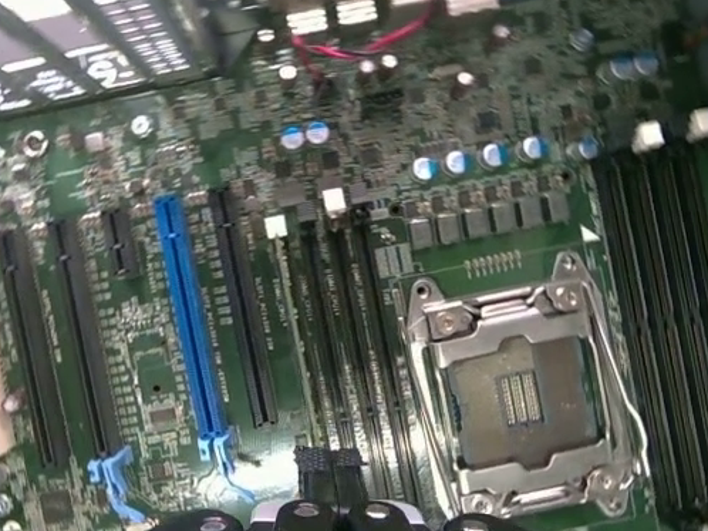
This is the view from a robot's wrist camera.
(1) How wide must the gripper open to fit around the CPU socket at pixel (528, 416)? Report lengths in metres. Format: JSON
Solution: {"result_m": 0.078}
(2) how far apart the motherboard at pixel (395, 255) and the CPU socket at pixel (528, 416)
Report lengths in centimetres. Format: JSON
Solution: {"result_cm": 7.9}
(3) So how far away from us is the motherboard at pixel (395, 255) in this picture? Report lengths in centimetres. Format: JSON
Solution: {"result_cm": 21.5}
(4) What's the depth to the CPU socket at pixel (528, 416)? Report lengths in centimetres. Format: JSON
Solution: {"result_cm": 21.3}
